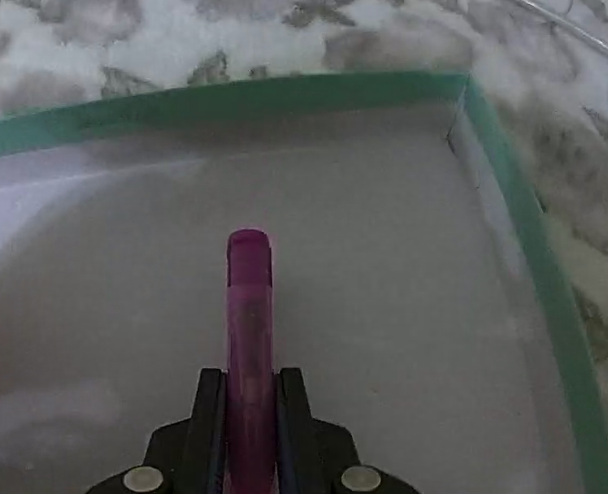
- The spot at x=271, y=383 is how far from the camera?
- 0.114 m
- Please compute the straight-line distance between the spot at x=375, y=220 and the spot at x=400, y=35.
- 0.101 m
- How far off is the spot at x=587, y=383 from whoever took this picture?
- 0.112 m
